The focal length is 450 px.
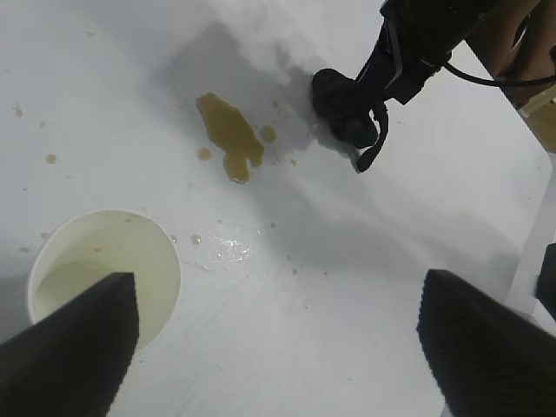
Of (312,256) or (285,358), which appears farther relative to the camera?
(312,256)

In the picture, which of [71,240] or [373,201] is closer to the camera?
[71,240]

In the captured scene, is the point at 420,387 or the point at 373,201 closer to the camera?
the point at 420,387

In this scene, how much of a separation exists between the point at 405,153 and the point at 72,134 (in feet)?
1.17

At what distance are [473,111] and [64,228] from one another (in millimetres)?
582

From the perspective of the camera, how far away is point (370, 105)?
43.2 cm

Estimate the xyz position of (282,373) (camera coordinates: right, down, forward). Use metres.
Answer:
(0.000, 0.135, 0.340)

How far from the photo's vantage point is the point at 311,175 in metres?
0.43

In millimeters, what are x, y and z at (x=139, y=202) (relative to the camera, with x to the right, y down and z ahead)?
(-103, 6, 323)

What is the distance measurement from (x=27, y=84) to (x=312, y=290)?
26.5 cm

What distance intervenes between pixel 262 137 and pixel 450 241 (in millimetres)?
257

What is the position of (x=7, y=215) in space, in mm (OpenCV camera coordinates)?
(-168, 13, 274)

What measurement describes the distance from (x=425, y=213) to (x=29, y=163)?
39.0 cm

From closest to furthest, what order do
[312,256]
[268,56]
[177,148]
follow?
[177,148] < [312,256] < [268,56]

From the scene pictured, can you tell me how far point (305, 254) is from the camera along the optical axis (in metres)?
0.39

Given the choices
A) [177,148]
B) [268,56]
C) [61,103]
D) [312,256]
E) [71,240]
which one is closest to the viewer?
[71,240]

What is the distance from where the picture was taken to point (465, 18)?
0.32 m

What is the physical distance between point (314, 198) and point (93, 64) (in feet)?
0.71

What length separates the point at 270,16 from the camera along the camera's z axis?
471mm

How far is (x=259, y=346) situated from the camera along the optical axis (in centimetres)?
33.7

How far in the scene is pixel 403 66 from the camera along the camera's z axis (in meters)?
0.37

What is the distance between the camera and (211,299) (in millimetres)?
329

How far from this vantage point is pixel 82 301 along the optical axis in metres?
0.10
